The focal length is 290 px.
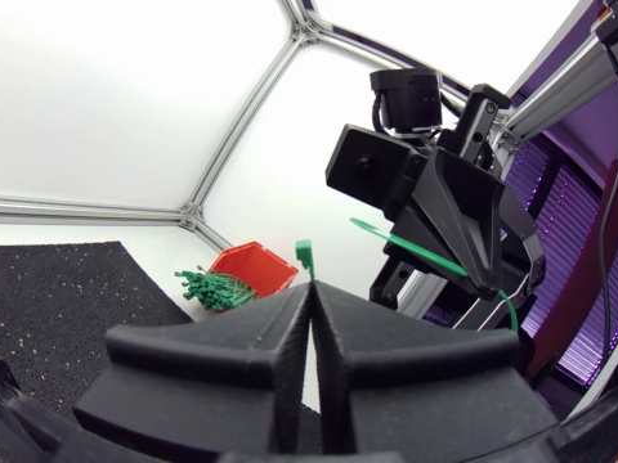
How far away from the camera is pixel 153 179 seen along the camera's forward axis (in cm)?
70.9

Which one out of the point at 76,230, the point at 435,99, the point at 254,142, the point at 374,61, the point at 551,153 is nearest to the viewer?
the point at 435,99

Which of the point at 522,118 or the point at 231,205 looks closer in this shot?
the point at 522,118

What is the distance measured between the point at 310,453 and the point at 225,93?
0.868 m

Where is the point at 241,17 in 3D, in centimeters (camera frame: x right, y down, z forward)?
(-17.7, -54.7, 58.9)

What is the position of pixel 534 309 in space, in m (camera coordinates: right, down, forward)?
(2.089, 0.773, 2.053)

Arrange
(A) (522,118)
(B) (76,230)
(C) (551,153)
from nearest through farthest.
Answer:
(B) (76,230) → (A) (522,118) → (C) (551,153)

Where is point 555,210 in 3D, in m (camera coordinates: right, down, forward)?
(2.274, -0.143, 1.982)

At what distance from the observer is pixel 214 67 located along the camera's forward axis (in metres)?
0.643

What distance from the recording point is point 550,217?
6.571 ft

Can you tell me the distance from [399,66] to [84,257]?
0.921 m

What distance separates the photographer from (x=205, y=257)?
794mm

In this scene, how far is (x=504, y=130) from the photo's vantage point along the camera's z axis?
0.627 metres

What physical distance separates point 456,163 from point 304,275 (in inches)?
28.60

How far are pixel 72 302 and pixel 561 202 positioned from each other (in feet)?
10.438

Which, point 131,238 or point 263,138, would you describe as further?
point 263,138

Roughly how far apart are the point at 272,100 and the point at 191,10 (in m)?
0.429

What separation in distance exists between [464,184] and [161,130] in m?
0.702

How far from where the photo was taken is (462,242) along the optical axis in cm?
10.5

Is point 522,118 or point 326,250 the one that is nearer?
point 522,118

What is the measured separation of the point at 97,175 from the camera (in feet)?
1.728

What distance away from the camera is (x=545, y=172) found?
1978 mm

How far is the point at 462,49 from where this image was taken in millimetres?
514
